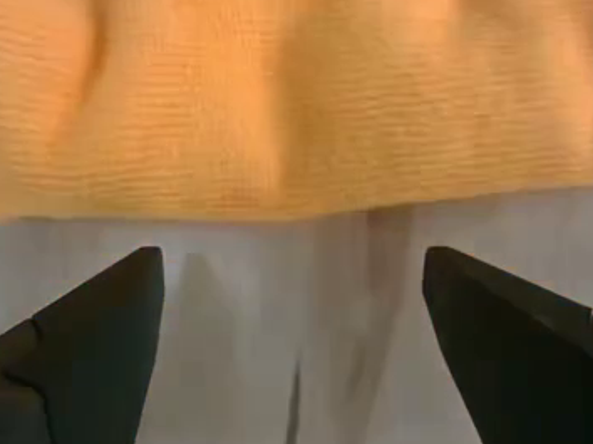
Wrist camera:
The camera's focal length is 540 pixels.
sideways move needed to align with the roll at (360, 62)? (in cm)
1.0 cm right.
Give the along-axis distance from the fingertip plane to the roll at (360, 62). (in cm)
About 1.6 cm.
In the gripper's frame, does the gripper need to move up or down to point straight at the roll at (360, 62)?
Up.
